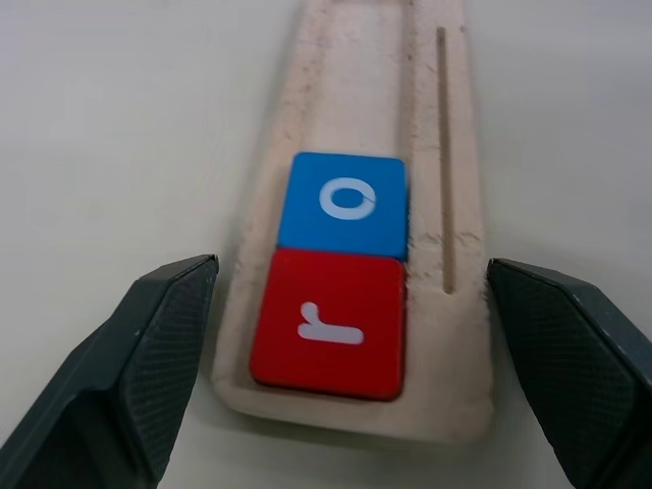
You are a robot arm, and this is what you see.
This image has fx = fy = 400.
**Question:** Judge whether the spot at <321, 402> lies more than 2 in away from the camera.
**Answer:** Yes.

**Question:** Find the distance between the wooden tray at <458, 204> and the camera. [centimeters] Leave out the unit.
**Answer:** 10.6

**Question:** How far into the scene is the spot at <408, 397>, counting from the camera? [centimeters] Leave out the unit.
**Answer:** 8.3

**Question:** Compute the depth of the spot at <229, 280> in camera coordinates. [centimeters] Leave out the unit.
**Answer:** 10.7

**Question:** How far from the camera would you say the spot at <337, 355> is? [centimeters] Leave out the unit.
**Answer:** 8.3

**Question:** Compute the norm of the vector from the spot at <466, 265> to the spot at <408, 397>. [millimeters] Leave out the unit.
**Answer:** 35

